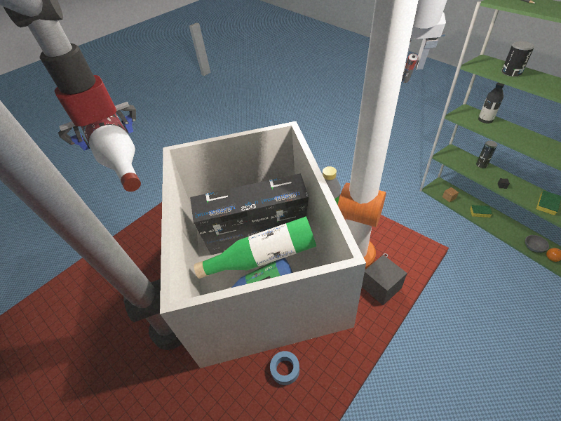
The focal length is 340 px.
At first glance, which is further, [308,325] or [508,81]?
[508,81]

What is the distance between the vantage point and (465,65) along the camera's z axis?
4.683 feet

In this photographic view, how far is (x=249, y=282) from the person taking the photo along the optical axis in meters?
0.638

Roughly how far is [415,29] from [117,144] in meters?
0.620

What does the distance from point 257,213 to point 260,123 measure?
6.660 ft

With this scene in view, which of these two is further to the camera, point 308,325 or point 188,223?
point 188,223

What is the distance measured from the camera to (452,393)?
1.239 meters

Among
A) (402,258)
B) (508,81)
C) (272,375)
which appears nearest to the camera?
(272,375)

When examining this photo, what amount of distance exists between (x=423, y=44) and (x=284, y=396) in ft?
2.453

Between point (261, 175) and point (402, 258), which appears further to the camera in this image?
point (261, 175)

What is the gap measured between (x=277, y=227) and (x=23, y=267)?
1828 mm

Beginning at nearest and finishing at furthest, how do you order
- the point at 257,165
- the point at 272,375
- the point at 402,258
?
1. the point at 272,375
2. the point at 402,258
3. the point at 257,165

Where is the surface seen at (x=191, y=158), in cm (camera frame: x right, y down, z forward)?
(-19.9, -11.7, 75.4)

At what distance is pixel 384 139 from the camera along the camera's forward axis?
0.520 m

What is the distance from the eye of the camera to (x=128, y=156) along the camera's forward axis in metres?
0.639

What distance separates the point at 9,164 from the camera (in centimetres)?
28.4

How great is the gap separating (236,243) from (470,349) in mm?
1207

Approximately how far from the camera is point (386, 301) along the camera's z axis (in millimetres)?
678

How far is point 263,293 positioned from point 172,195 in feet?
0.960

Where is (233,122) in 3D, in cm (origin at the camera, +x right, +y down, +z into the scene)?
(-37.0, -68.7, 262.4)

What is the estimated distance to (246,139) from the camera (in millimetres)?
753

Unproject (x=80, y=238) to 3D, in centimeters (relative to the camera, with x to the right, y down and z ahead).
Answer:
(-22.6, 3.2, 37.9)

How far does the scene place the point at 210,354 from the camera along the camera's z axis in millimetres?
591
